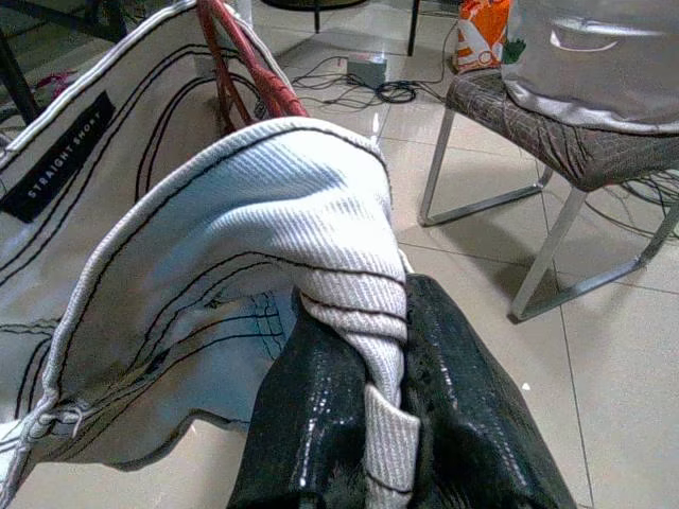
When you look at this photo, can you tell me which of the two, the spot at (x=677, y=143) or the spot at (x=288, y=177), is positioned farther away from the camera that took it? Tell me briefly. Answer: The spot at (x=677, y=143) sits farther back.
Tell me the distance between the camera and the spot at (x=472, y=333). I need it in mm. Tell me briefly. Answer: Around 70 mm.
Please tell me the depth of the spot at (x=571, y=346) as seen from the camera. I need it in mm. Tell me briefly. Answer: I'd estimate 955 mm.
please estimate depth for the spot at (x=222, y=97)
I need it in mm. Tell me briefly. Answer: I'd say 211 mm.
Who's farther from the camera here, the spot at (x=475, y=295) or the spot at (x=361, y=264)? Tell me briefly. Answer: Farther: the spot at (x=475, y=295)
In three-dimensional space, how far apart are the spot at (x=475, y=295) and the spot at (x=361, y=264)? I need it in mm. Tell me briefly. Answer: That's roughly 1053 mm.
